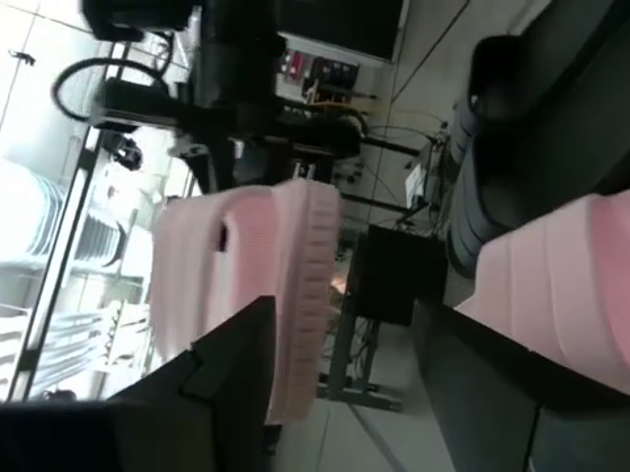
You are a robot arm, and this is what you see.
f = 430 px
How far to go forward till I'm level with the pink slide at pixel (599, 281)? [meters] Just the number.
0.07
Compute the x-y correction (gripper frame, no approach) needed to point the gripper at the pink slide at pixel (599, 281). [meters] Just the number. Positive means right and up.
(+0.12, -0.03)
